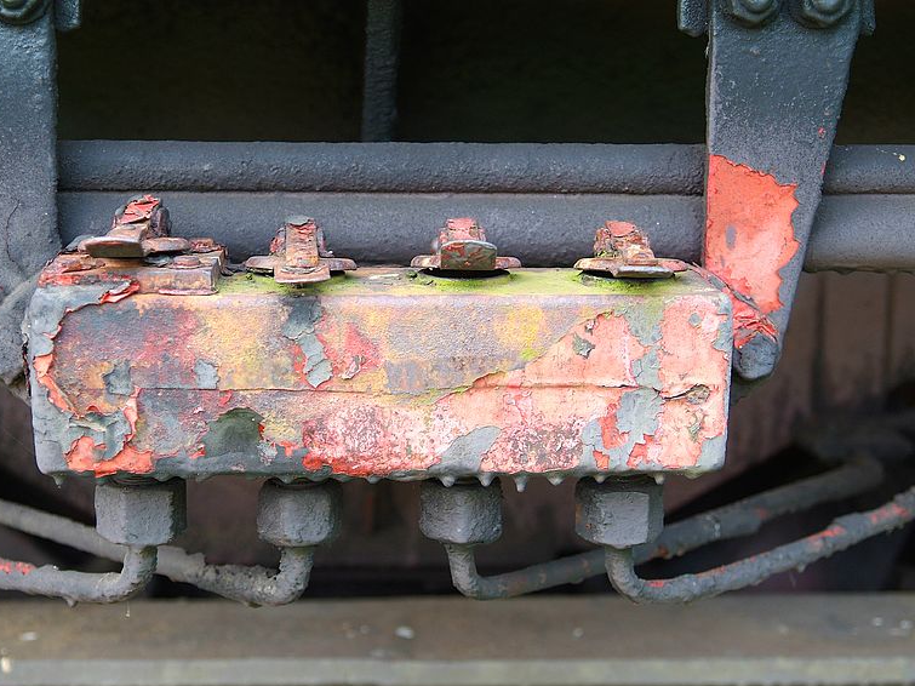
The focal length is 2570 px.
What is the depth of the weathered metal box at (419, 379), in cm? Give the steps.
Opposite edges: (28, 366), (731, 384)
Real span ≈ 20.8 cm
Span in the image = √((731 − 28)² + (384 − 366)²) = 703 px
Depth = focal length × real span ÷ span in the image = 2570 × 20.8 ÷ 703 = 76.0 cm
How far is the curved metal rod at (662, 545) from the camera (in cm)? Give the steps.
Opposite edges: (449, 529), (878, 482)
Real span ≈ 16.0 cm
Span in the image = √((878 − 449)² + (529 − 482)²) = 432 px
Depth = focal length × real span ÷ span in the image = 2570 × 16.0 ÷ 432 = 95.2 cm
